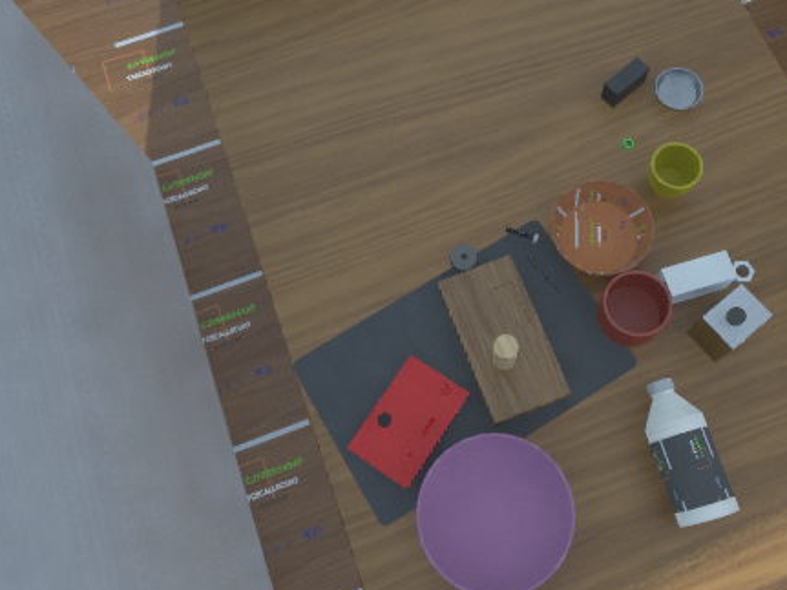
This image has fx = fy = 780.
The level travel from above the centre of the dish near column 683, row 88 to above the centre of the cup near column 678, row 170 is 14 cm.
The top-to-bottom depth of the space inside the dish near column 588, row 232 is 3 cm.
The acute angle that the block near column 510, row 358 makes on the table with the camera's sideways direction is 70°.
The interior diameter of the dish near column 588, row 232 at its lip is 12 cm.
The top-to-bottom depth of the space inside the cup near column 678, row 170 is 5 cm.
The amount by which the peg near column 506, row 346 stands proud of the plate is 6 cm.
